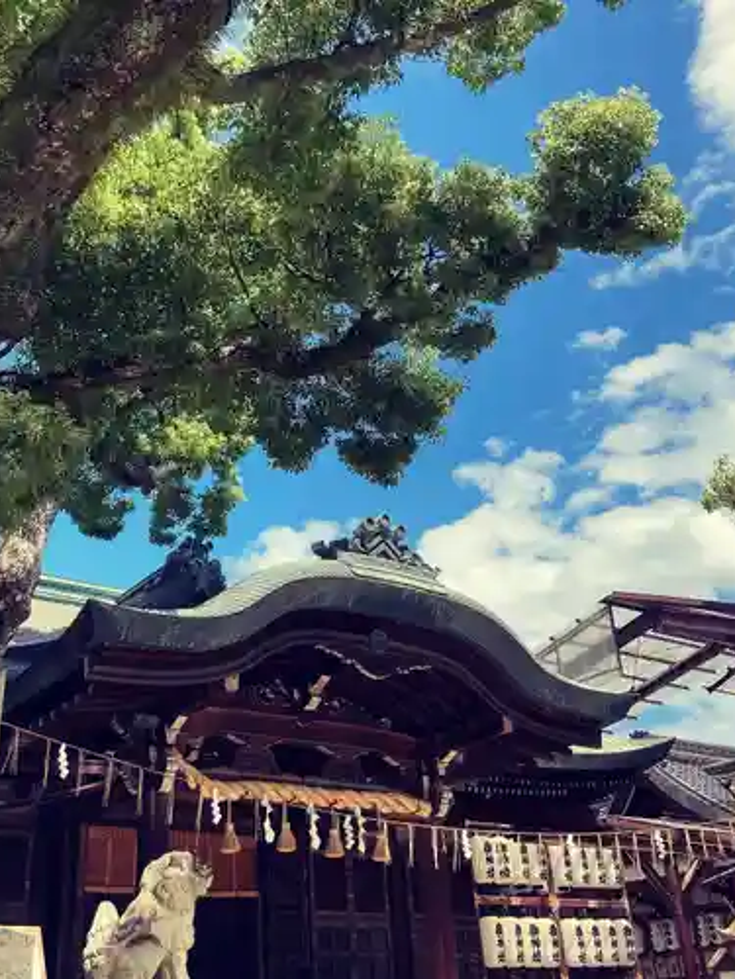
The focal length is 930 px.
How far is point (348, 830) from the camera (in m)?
9.812
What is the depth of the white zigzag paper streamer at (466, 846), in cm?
1064.1
